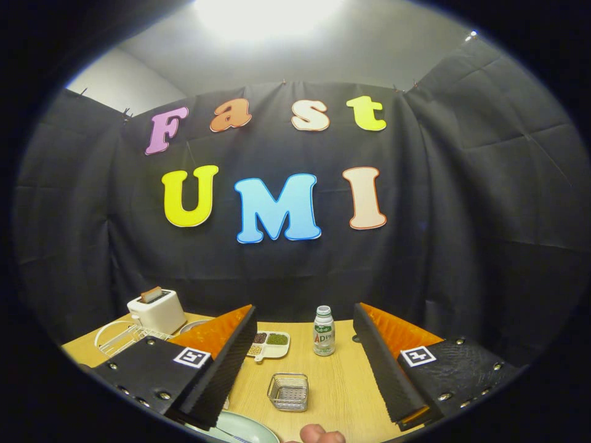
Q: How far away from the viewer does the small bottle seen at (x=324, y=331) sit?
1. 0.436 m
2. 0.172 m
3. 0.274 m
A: 1. 0.436 m
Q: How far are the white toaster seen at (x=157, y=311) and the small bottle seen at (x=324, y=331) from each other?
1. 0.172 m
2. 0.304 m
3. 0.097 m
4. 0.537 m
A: 4. 0.537 m
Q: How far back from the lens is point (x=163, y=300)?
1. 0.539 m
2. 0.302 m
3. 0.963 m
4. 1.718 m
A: 1. 0.539 m
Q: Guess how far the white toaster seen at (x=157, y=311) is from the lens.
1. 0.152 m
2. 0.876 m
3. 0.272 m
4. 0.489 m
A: 4. 0.489 m
